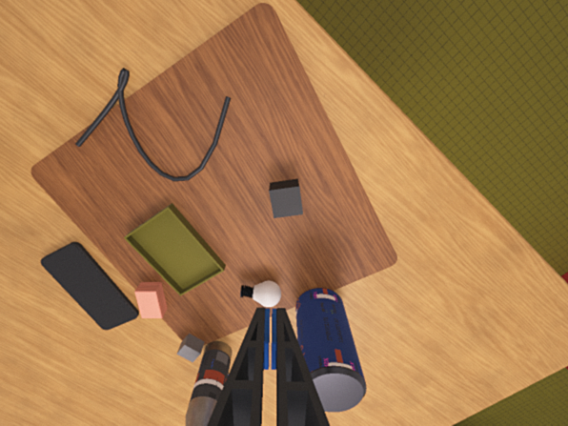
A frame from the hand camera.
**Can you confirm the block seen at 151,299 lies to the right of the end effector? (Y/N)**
N

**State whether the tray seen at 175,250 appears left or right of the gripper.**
Left, judging by the image.

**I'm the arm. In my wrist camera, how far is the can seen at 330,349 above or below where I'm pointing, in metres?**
Go 0.145 m down.

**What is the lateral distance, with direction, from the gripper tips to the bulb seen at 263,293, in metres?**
0.011 m left, roughly.

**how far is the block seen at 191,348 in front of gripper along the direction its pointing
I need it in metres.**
0.188 m more.

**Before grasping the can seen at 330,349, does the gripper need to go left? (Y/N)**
N

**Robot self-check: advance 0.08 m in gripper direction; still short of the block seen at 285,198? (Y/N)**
Y

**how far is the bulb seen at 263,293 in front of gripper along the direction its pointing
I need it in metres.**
The bulb seen at 263,293 is 0.179 m ahead.

